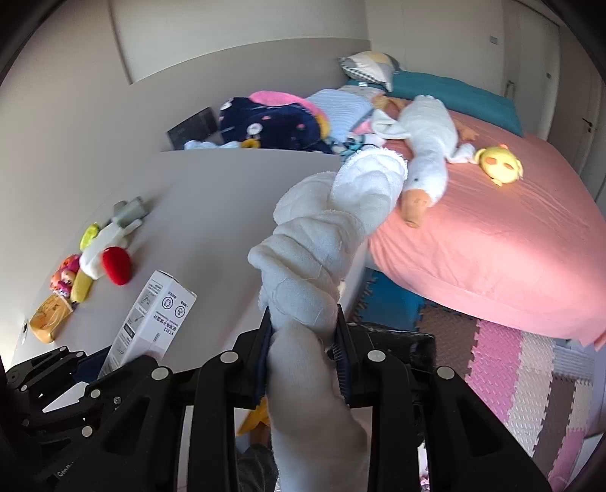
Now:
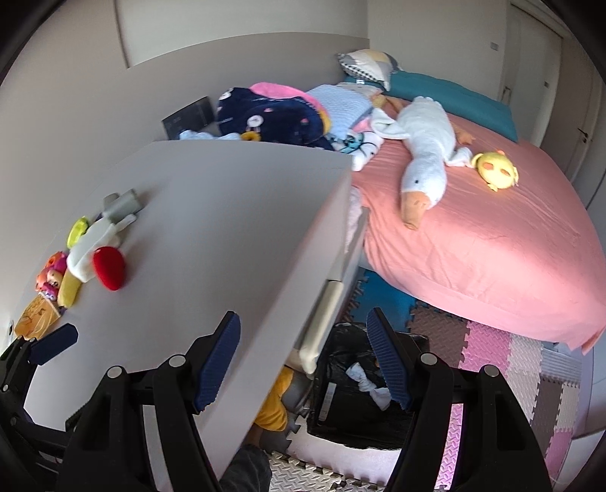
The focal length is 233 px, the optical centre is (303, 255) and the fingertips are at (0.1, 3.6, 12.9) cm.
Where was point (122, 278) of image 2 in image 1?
[128, 274]
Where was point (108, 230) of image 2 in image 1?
[117, 233]
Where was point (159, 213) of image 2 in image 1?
[162, 218]
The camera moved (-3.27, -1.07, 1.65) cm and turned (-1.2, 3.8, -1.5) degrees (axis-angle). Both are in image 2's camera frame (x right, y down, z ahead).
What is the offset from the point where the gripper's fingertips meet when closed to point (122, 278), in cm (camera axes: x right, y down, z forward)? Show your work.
Same point in image 1: (128, 274)
Lens distortion: too large to triangulate
Depth by eye ≈ 18.5 cm
Right of the camera ≈ -18.7 cm
Down from the camera ≈ 2.3 cm
Offset = (right, down, depth) − fingertips = (-18.7, 2.3, 18.5) − (0.1, 3.6, 12.9) = (-18.8, -1.3, 5.6) cm
Would closing now pinch that exact spot? no
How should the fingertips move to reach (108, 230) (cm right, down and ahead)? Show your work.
Same point in image 1: (117, 233)
Lens distortion: too large to triangulate
Depth by eye ≈ 20.6 cm
Right of the camera ≈ -23.5 cm
Down from the camera ≈ -3.0 cm
Offset = (right, down, depth) − fingertips = (-23.5, -3.0, 20.6) − (0.1, 3.6, 12.9) = (-23.6, -6.6, 7.7) cm
Would closing now pinch that exact spot? no
